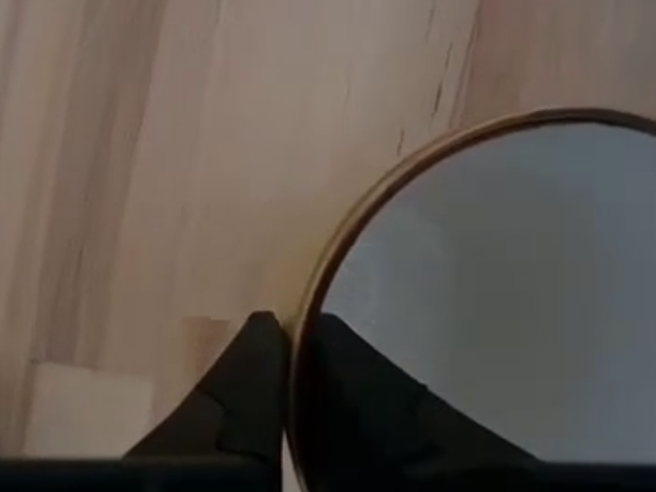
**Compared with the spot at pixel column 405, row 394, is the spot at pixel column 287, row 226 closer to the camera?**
no

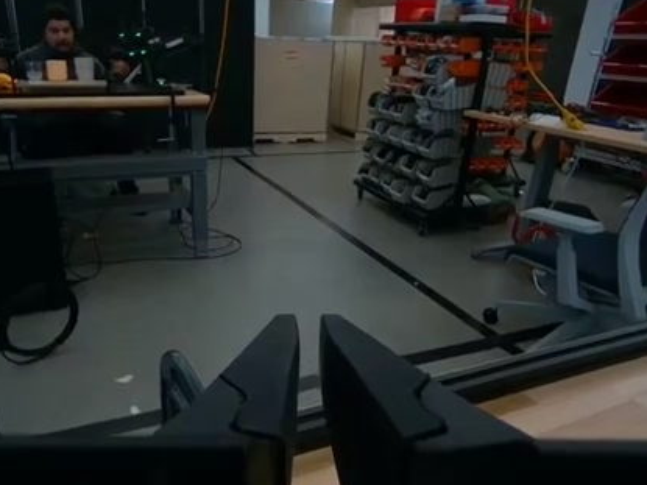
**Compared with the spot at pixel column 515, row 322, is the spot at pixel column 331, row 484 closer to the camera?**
yes

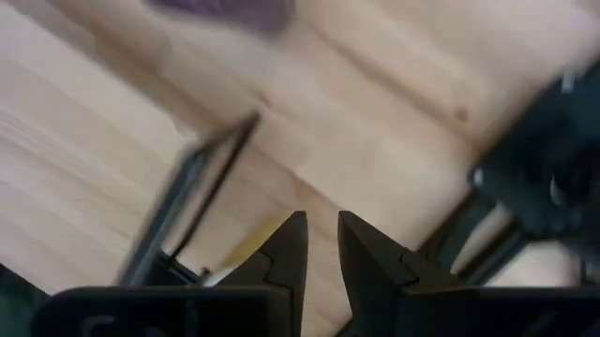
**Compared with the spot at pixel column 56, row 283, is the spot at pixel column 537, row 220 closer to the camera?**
no

